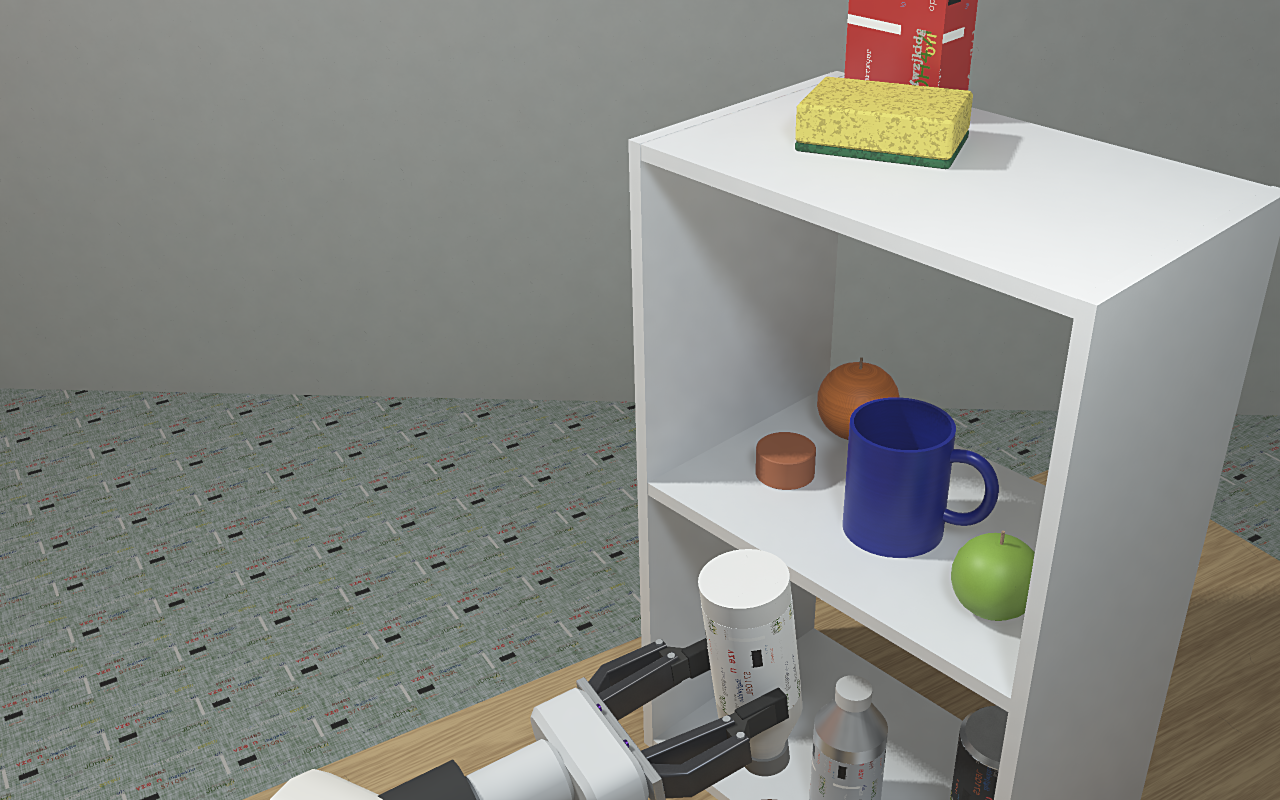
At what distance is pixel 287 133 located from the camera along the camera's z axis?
3.123 metres

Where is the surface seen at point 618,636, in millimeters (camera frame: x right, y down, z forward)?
(-43, 475, 2642)

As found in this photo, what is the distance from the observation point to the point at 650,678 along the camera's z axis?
78.5cm

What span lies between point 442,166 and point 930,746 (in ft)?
7.350

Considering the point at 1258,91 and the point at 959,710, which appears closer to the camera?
the point at 959,710

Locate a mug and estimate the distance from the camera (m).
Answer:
(905, 481), 0.950 m

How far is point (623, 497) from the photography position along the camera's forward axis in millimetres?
3059

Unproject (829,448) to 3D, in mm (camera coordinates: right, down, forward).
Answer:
(161, 41, 1117)

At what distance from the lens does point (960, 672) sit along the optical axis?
882 millimetres

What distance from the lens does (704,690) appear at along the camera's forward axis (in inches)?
49.46

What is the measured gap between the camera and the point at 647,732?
122.8cm

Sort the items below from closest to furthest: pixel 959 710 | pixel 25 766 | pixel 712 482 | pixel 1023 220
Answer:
pixel 1023 220
pixel 712 482
pixel 959 710
pixel 25 766

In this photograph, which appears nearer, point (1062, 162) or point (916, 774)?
point (1062, 162)

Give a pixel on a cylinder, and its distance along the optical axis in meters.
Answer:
[785,460], 1.055 meters

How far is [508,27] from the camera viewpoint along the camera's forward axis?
295.4cm

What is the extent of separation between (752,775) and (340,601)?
173.1 cm

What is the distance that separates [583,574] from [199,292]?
4.316 ft

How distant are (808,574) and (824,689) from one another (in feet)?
1.142

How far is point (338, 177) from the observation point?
124.85 inches
